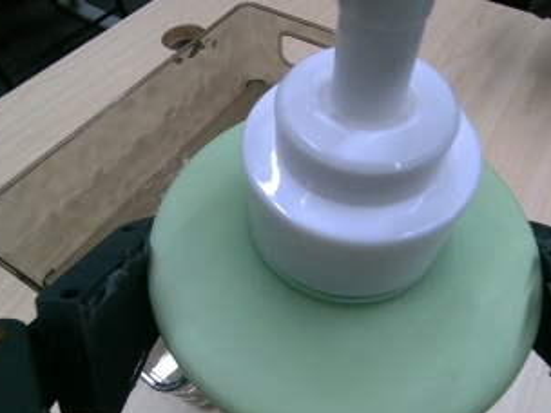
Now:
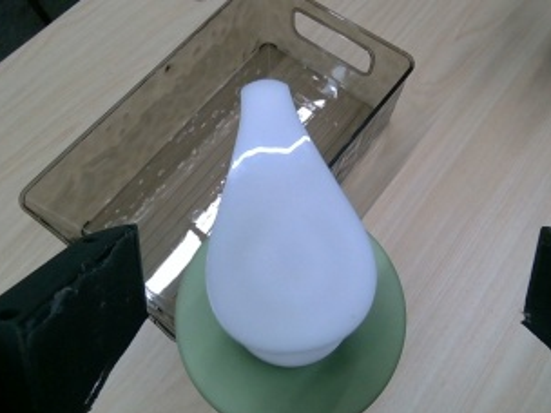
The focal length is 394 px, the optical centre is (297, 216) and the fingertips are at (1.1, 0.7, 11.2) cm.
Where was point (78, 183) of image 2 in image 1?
[44, 217]
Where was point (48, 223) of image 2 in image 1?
[8, 263]
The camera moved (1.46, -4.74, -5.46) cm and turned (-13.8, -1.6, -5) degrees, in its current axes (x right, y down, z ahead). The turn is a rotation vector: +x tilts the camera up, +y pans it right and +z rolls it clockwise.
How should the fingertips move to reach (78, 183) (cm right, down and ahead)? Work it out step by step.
Same point in image 1: (44, 217)
Lens distortion: small
Corrected for the turn = (44, 217) rotated by (13.8, 1.6, 5) degrees = (56, 99)
Parallax in y = 99 - 183 = -84 px
Pixels from centre = 99 - 216 = -117 px
Depth = (focal length · move down - pixels from centre · move ahead) / parallax = (394 · (-4.74) - (-117) · (-5.46)) / (-84) = (-1867.56 - 638.82) / (-84) = -2506.38 / (-84) = 29.8 cm
Right of the camera = (x - centre x) · depth / focal length = (78 - 297) · 29.8 / 394 = -16.6 cm
Down from the camera = (y - centre y) · depth / focal length = (183 - 216) · 29.8 / 394 = -2.5 cm
Offset = (right, down, depth) - fingertips = (-16.6, -2.5, 29.8) - (1.1, 0.7, 11.2) = (-17.7, -3.2, 18.6) cm
Between the fingers? no
